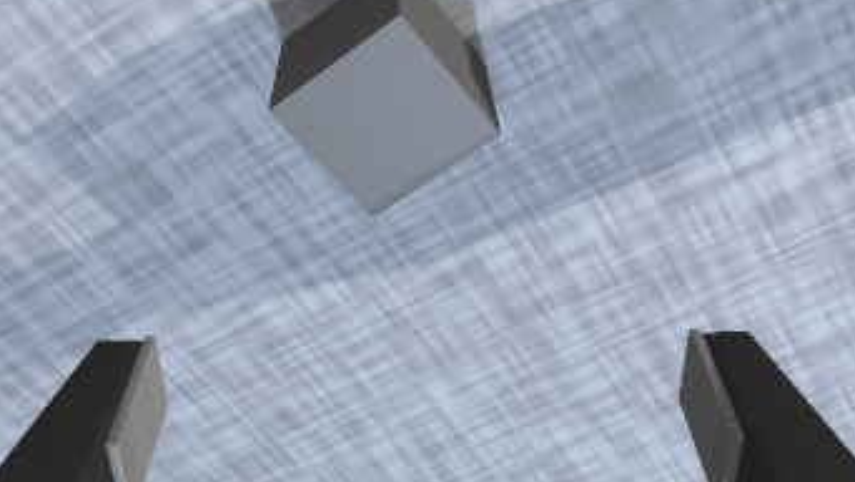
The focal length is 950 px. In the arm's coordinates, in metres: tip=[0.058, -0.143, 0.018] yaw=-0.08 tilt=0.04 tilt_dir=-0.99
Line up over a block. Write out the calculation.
Block: at (384, 89)
Where the gripper would land: (406, 98)
Offset right in the picture ~ -0.005 m
Offset up in the picture ~ 0.003 m
Picture right, in the arm's axes = (cos(yaw), sin(yaw)) = (cos(-0.08), sin(-0.08)) = (0.997, -0.080)
Picture up, in the arm's axes = (-sin(yaw), cos(yaw)) = (0.080, 0.997)
Move = offset right * picture right + offset up * picture up = -0.005 * (0.997, -0.080) + 0.003 * (0.080, 0.997) = (-0.005, 0.003) m
New position = tip + move = (0.058, -0.143) + (-0.005, 0.003) = (0.053, -0.140) m
Distance to move = sqrt((-0.005)**2 + 0.003**2) = 0.006 m
Lined up already (within 0.02 m)? 0.006 < 0.02, so yes
